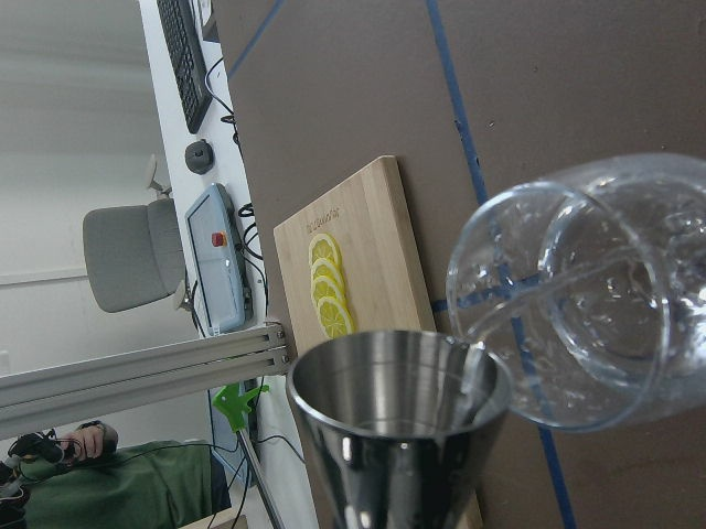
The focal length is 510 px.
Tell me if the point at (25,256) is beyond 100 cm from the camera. Yes
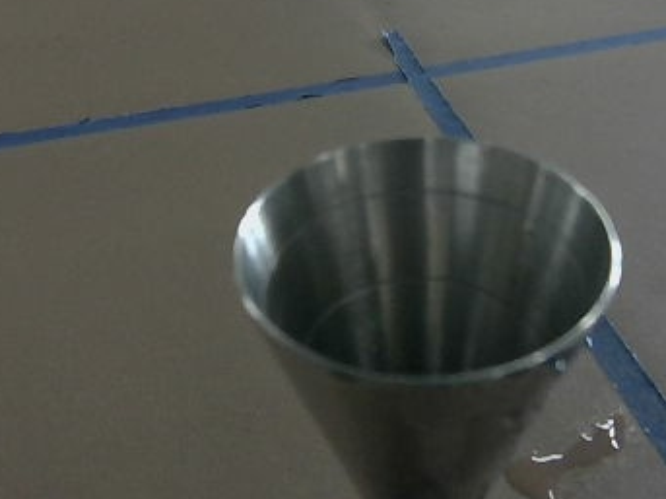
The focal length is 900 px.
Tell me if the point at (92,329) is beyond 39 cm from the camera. No
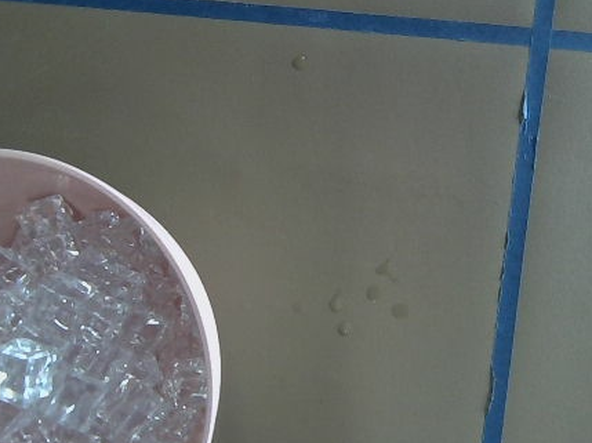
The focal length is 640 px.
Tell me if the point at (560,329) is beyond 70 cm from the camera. No
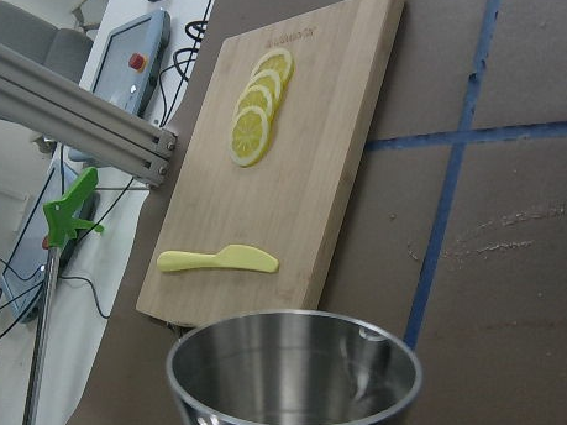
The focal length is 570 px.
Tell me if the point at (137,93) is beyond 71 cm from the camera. Yes
